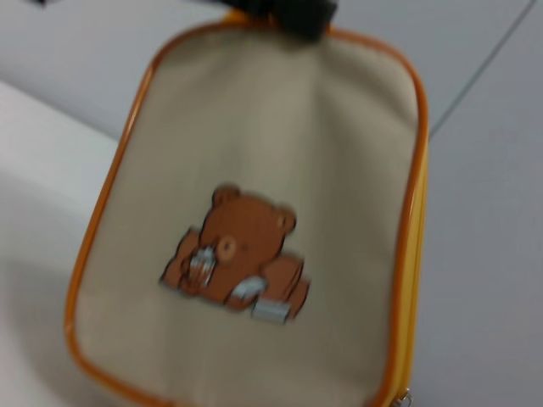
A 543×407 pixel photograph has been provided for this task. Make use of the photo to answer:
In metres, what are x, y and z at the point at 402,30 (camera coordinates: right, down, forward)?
(0.147, -0.205, 0.608)

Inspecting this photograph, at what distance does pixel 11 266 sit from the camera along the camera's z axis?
330 mm

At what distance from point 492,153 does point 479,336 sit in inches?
8.43

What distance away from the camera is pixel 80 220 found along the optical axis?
1.482 ft

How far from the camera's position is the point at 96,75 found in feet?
2.419

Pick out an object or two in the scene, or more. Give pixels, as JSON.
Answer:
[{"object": "zipper band", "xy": [413, 221]}]

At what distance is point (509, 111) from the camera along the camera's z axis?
1.727 ft

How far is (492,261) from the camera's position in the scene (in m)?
0.570

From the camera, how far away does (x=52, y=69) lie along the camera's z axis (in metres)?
0.700

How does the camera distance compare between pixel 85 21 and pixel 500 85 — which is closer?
pixel 500 85

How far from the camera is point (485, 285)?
0.588 meters

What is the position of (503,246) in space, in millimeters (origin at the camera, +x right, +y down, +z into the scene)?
(245, 45, 561)

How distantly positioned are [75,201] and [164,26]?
0.374 m

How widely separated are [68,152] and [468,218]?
0.455m

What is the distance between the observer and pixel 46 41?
2.222 feet

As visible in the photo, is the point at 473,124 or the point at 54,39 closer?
the point at 473,124

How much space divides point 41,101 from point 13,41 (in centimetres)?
8.8
